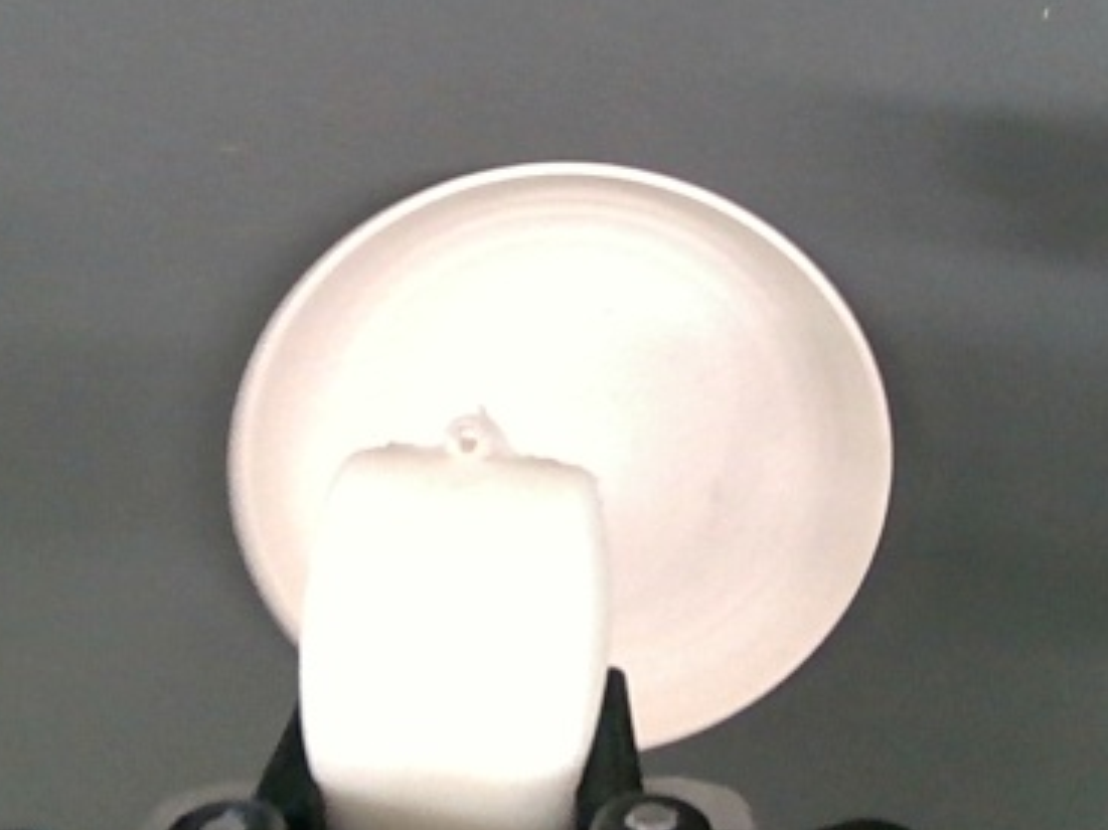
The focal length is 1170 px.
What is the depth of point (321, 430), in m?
0.36
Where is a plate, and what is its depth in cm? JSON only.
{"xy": [638, 330], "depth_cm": 36.2}
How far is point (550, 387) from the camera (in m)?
0.37
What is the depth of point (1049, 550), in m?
0.40
